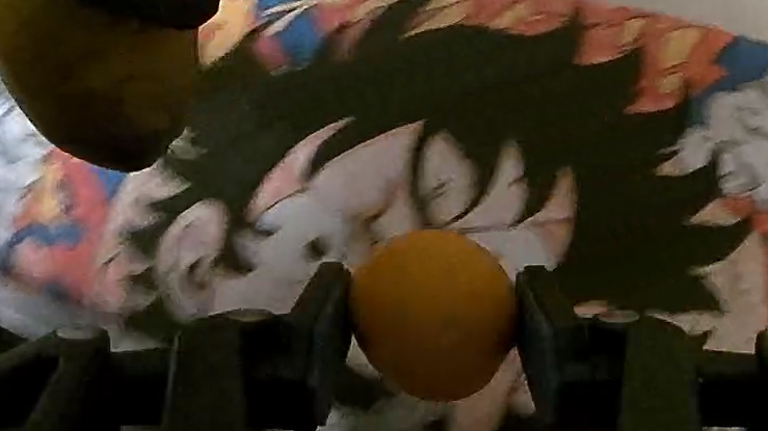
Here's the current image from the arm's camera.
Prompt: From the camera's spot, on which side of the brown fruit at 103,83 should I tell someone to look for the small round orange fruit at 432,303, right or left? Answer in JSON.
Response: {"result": "right"}

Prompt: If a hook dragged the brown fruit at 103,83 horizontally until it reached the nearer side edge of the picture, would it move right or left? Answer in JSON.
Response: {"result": "left"}

